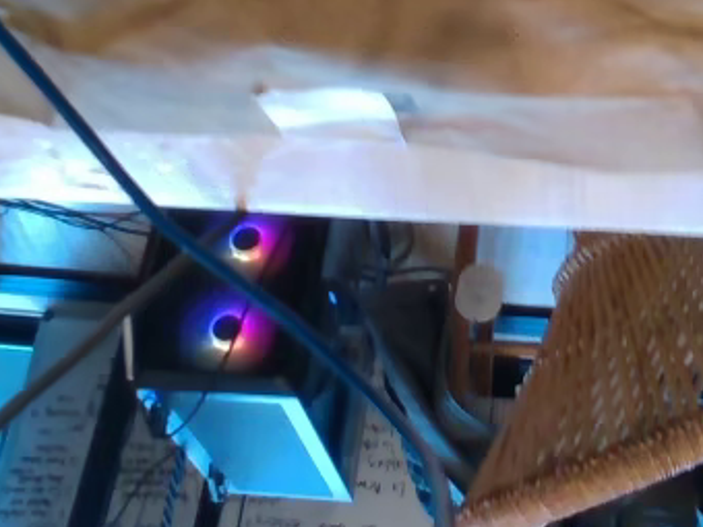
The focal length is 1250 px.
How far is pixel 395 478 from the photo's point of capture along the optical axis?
7.362 feet

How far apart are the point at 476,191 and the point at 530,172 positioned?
3.5cm

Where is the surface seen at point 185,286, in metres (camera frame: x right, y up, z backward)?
(-0.216, -0.030, -1.650)

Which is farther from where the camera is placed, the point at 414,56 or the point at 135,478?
the point at 135,478

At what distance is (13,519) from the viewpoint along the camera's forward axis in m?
2.29

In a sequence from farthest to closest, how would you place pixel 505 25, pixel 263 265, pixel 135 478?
1. pixel 135 478
2. pixel 263 265
3. pixel 505 25

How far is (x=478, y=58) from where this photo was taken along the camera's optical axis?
18.14 inches

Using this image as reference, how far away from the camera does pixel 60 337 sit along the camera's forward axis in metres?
2.44

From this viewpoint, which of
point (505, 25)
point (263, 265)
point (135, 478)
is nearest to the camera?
point (505, 25)

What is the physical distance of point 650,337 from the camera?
1243 mm

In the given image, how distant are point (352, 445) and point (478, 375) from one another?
22.2 centimetres

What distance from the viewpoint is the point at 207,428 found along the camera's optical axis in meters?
1.69

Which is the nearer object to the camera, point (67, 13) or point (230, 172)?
point (67, 13)

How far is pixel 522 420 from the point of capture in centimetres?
126.6

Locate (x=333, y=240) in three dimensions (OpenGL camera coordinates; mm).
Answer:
(-26, 34, -1891)

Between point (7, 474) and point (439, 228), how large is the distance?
0.94m

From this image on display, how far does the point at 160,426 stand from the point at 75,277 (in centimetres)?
72.7

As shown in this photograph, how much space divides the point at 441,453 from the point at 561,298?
46.2 centimetres

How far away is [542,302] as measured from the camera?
2.17 m

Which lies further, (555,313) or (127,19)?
(555,313)

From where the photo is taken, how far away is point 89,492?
61.93 inches

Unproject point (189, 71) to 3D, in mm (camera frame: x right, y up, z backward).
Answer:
(-62, 74, -487)

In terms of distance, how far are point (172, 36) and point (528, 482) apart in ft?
2.62
